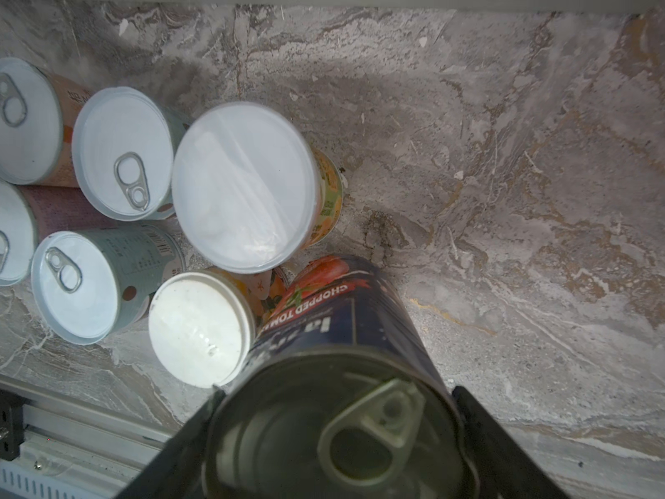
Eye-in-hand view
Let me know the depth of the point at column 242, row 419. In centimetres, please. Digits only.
7.3

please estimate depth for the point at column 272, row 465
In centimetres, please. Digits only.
7.3

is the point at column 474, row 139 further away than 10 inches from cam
No.

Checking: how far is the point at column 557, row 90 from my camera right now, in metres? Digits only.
0.172

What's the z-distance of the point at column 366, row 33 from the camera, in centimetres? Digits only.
19.0

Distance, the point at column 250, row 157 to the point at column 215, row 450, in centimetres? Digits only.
10.4

